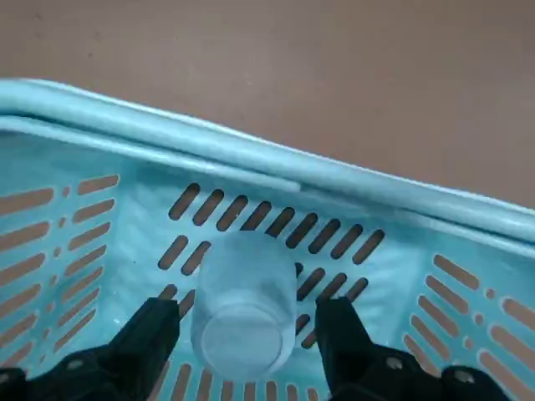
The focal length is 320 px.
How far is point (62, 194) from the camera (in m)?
0.16
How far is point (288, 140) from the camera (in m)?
0.24
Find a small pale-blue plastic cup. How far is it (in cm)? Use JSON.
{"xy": [244, 309], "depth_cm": 16.6}
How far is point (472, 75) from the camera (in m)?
0.23
